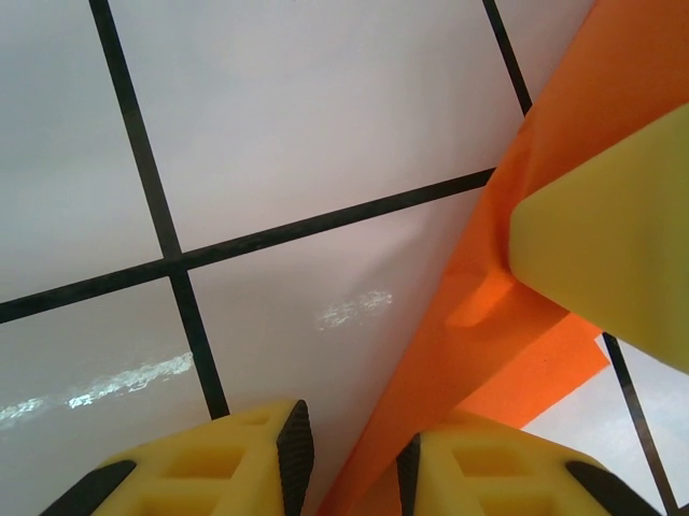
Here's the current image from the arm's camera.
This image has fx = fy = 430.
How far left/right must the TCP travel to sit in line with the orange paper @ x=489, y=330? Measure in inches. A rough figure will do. 1in right.
